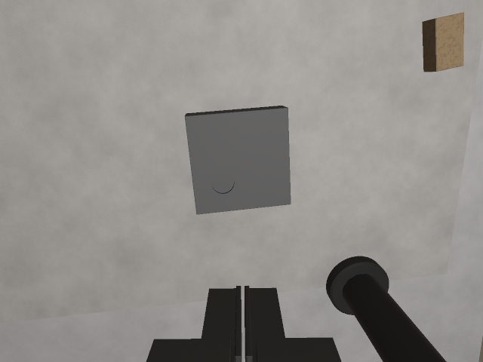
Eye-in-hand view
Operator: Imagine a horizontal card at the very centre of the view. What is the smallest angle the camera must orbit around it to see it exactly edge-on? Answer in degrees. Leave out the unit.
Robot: 72
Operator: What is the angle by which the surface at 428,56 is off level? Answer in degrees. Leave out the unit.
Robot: 90
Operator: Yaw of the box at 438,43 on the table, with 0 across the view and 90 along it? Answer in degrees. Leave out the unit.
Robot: 78
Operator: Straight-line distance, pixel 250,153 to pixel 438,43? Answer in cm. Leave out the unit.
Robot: 25.4
